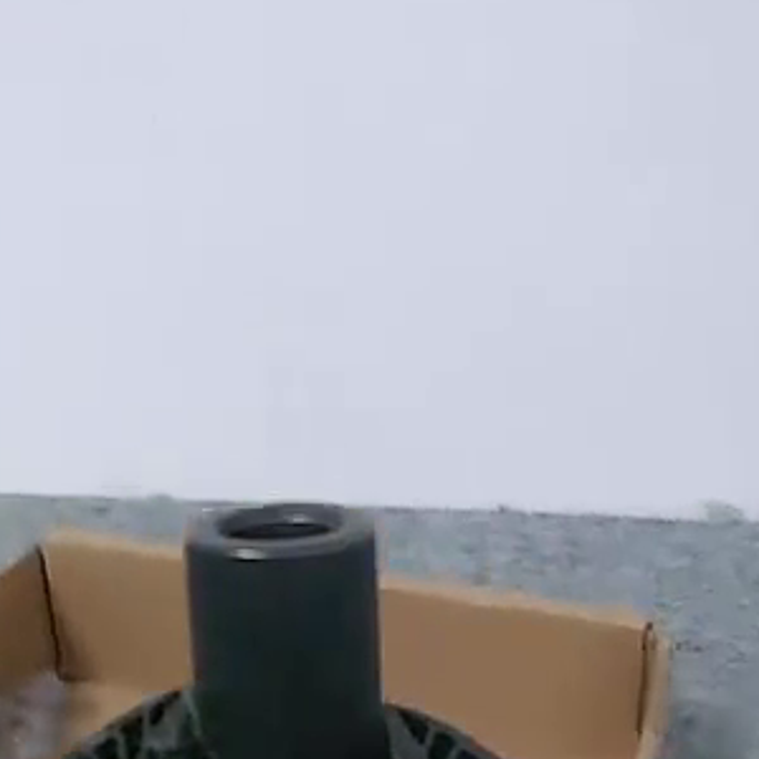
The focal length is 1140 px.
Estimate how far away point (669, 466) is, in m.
0.361
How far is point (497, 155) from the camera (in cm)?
33.1
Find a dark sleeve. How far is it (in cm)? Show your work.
Position in the image: (282, 636)
Edges: (191, 706), (383, 693)
Apparent span = √((383 − 191)² + (706 − 693)²) = 192 px
True span ≈ 1.9 cm
Distance = focal length × true span / apparent span = 1140 × 1.9 / 192 = 11.3 cm
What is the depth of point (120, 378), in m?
0.395
